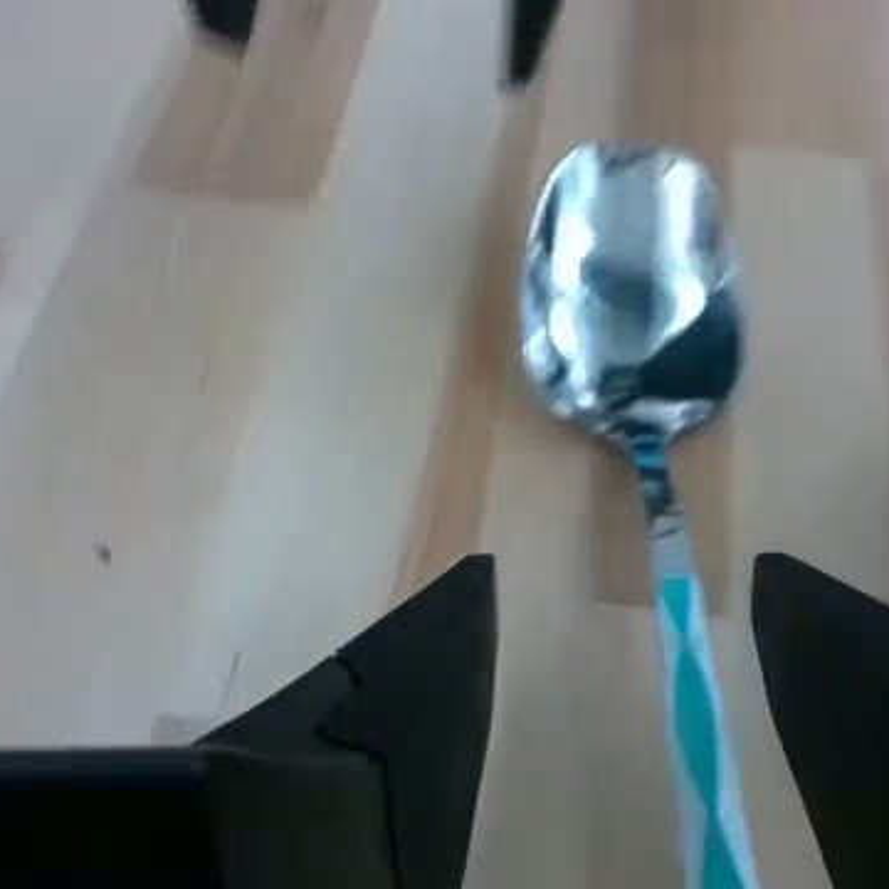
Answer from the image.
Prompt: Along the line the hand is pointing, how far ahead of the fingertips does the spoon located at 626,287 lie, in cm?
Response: 4.5 centimeters

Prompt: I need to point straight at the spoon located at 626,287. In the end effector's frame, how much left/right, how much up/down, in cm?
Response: 0.2 centimeters to the right / 3.5 centimeters up

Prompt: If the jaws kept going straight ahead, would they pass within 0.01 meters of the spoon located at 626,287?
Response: no

